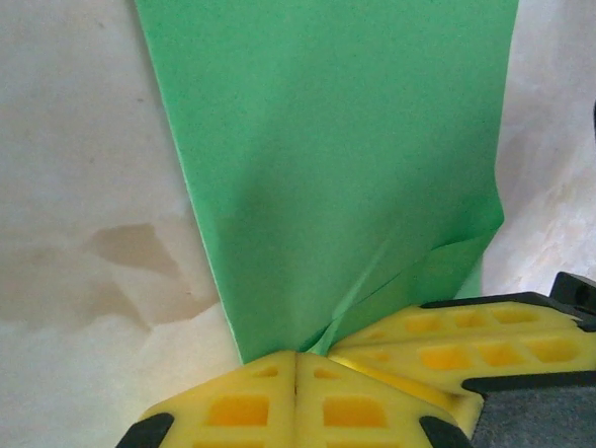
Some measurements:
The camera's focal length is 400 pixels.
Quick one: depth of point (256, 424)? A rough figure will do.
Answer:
7 centimetres
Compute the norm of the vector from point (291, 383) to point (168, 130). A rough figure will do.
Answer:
5 centimetres
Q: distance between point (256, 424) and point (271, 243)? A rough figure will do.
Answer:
3 centimetres
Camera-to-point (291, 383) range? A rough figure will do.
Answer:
7 centimetres
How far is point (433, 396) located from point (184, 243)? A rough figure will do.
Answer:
6 centimetres
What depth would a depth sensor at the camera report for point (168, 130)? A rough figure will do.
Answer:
6 centimetres
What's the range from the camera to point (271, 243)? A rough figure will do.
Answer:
8 centimetres
